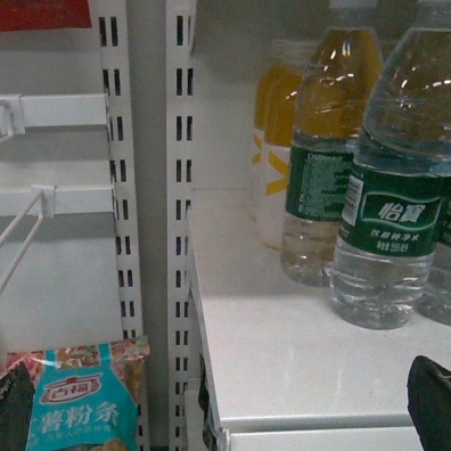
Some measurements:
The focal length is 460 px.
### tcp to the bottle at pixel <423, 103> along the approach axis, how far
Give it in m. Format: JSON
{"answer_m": 0.207}

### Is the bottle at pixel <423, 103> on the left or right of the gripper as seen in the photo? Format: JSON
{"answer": "right"}

